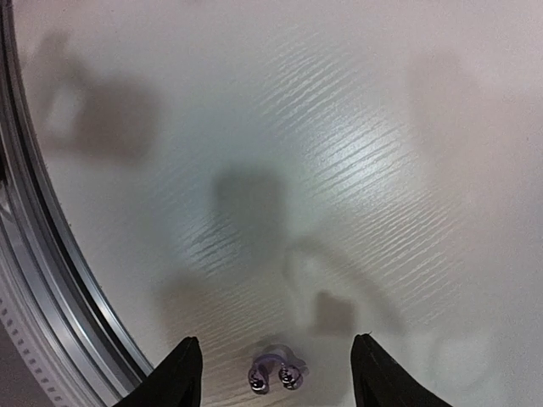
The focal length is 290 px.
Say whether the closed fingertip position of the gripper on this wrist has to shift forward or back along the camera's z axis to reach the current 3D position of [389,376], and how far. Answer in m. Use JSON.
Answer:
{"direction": "back", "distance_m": 0.030}

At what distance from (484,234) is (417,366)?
0.297ft

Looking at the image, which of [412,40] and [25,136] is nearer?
[412,40]

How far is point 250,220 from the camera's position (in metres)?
0.151

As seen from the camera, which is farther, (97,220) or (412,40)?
(97,220)

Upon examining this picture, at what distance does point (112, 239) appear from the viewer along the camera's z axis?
163mm

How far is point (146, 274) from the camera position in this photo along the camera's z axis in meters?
0.161

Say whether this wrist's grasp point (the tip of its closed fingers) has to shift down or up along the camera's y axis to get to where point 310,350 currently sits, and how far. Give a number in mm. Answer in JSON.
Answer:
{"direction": "down", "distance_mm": 33}

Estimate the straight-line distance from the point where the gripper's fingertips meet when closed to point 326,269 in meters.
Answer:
0.064

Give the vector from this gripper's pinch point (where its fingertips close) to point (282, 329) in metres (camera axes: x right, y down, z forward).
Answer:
(0.004, 0.019, 0.060)

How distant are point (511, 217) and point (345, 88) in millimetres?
126

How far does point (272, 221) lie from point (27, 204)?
196 mm

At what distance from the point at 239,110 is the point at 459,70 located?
13.0 centimetres

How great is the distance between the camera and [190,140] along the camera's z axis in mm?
152

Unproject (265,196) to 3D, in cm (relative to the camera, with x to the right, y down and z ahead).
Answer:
(-0.4, -0.3, 14.9)

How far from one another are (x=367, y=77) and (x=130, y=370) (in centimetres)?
25.2

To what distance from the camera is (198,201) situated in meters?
0.154

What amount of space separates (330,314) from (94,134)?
0.181m

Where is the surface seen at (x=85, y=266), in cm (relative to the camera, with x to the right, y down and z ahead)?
(-12.9, 4.4, 16.7)

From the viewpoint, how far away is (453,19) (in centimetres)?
12.9

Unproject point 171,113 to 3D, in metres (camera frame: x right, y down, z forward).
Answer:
(-0.057, -0.051, 0.153)

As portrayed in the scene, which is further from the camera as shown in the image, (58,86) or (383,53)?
(58,86)

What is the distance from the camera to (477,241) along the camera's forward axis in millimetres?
137

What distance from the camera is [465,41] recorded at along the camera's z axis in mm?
130

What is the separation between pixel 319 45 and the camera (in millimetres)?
141
